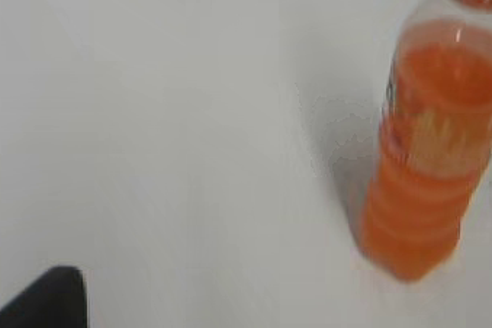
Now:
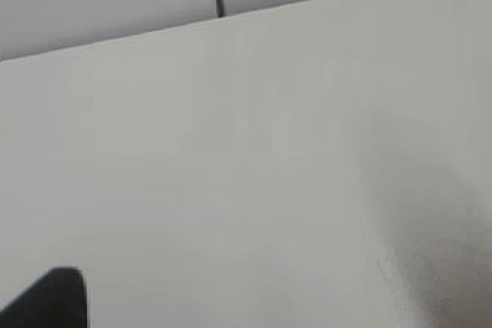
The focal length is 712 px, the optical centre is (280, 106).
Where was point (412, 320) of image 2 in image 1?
[312, 170]
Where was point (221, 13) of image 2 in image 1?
out of view
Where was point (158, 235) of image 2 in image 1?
[123, 100]
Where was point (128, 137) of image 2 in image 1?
[96, 18]
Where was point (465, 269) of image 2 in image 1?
[354, 136]
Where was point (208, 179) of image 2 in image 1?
[163, 58]
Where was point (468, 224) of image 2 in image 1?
[361, 103]
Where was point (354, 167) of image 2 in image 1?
[281, 55]
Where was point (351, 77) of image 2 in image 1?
out of view
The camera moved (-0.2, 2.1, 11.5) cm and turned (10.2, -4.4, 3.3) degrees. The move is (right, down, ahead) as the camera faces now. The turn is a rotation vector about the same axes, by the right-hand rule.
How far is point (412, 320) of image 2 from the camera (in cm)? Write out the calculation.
Match in image 1: (312, 170)
Lens distortion: small
Without the rotation = (312, 170) rotated by (-10.2, 4.4, -3.3) degrees = (377, 298)
Shift in x = 377 - 412 = -35 px
Pixels from centre = 377 - 280 = 97 px
Depth = (focal length · move right - pixels from centre · move ahead) / shift = (712 · (-0.2) - 97 · 11.5) / (-35) = (-142.4 - 1115.5) / (-35) = -1257.9 / (-35) = 35.9 cm
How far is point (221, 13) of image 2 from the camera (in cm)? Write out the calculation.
Match in image 1: out of view, so can't triangulate
Depth ≈ 62.6 cm
